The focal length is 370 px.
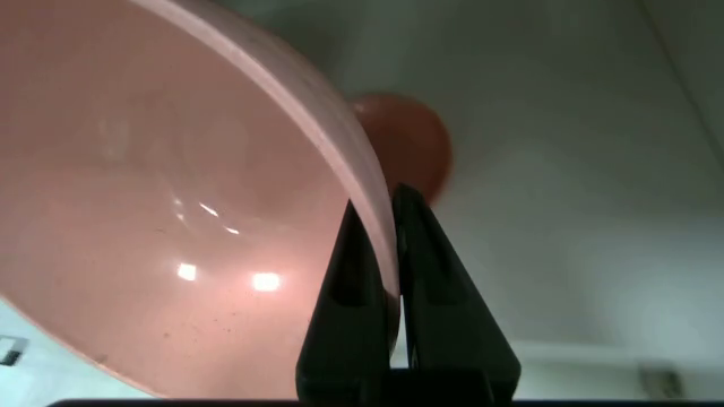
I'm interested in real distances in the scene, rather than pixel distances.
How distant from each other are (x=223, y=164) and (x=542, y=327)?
17.4 centimetres

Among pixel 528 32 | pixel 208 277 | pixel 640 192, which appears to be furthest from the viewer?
pixel 528 32

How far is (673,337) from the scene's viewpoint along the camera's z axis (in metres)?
0.166

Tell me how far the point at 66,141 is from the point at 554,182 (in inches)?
9.80

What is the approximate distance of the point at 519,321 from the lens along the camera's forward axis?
19.3 cm

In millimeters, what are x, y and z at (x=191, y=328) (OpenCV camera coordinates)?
(-70, 52, 154)

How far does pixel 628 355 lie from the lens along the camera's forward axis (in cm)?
16.9

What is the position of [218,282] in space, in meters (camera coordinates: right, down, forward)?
(-0.061, 0.034, 0.160)

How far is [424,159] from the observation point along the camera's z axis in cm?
27.5

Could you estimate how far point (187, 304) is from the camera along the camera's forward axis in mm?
157

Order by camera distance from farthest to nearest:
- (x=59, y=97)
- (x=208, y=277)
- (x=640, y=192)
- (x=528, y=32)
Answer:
(x=528, y=32), (x=640, y=192), (x=208, y=277), (x=59, y=97)

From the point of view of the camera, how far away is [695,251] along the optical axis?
182 mm

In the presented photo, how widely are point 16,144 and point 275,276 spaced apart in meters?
0.104

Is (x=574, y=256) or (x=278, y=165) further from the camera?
(x=574, y=256)

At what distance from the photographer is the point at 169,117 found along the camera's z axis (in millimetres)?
137

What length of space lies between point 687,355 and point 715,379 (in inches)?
0.44

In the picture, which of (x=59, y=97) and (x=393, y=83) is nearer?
(x=59, y=97)

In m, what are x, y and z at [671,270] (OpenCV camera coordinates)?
(0.157, 0.033, 0.181)

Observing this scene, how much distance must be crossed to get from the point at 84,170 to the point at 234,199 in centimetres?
5.7

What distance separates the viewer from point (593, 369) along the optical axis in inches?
6.73

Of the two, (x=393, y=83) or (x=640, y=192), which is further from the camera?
(x=393, y=83)

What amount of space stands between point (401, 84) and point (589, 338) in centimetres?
24.2

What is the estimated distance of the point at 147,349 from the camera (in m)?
0.149
